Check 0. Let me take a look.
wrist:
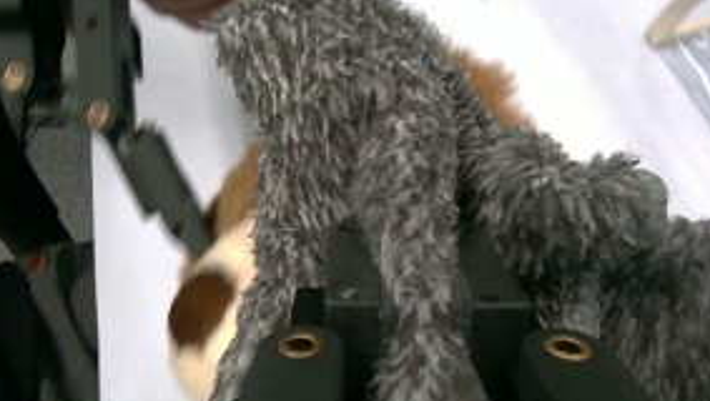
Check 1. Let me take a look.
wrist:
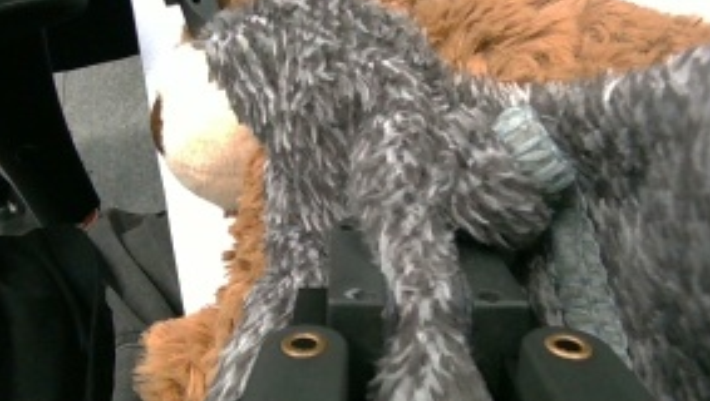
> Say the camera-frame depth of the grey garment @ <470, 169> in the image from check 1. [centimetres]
I'd estimate 9.5 cm.
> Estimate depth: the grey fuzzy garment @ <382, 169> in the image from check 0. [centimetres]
The camera is 9.2 cm from the grey fuzzy garment @ <382, 169> in the image from check 0.
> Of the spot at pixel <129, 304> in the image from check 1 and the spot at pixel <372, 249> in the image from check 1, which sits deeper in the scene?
That's the spot at pixel <129, 304> in the image from check 1.
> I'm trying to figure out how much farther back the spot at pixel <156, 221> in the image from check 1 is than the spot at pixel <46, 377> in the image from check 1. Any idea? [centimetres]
15.9 cm.
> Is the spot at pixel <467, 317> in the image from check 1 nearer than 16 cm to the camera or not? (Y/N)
Y
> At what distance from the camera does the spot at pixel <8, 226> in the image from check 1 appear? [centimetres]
It's 128.2 cm away.
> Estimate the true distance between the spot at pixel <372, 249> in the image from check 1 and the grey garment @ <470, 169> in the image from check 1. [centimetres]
Roughly 2.2 cm.
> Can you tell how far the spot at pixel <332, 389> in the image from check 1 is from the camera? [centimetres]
Roughly 6.2 cm from the viewpoint.
